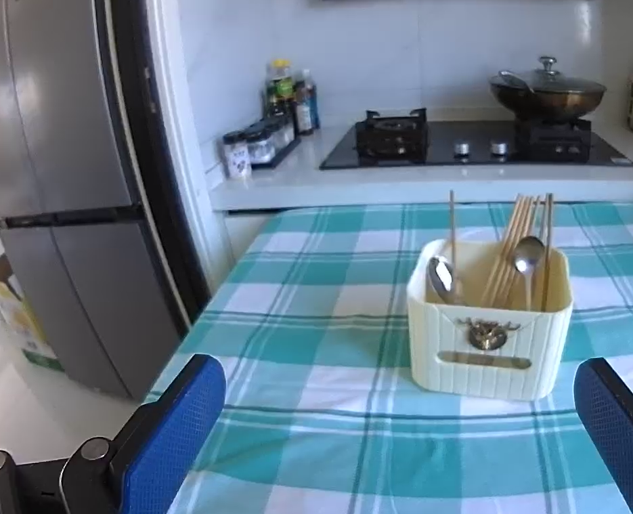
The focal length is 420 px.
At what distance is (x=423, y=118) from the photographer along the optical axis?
1064mm

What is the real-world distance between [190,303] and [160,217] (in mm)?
246

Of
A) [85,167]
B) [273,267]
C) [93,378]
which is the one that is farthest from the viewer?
[93,378]

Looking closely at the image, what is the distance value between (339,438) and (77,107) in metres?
0.953

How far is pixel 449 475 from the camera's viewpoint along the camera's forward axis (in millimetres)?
338

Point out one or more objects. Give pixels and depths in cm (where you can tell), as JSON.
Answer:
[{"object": "bench", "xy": [334, 470], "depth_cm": 37.0}, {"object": "single stick", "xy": [452, 225]}, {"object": "fridge", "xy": [54, 118], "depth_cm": 90.9}, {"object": "small metal ornament", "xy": [490, 336], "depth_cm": 35.9}, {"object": "holder stand wooden chopsticks", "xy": [506, 261], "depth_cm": 42.9}]

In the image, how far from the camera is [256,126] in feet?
3.457

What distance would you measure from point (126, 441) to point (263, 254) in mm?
697

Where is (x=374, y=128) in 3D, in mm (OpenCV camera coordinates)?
(145, -333, 1042)

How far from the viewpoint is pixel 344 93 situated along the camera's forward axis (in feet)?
4.320

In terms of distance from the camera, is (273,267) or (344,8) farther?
(344,8)

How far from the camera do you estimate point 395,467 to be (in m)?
0.360

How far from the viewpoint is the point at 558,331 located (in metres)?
0.333

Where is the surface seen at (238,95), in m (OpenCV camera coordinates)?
(-0.227, -0.437, 1.081)

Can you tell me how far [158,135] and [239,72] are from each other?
1.176 feet

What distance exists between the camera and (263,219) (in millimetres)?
960

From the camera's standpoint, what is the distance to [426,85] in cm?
123.8

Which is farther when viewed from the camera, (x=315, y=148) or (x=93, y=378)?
(x=93, y=378)
